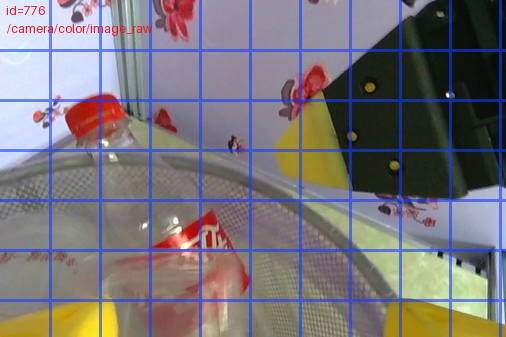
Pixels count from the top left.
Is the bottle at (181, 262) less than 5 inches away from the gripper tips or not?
Yes.
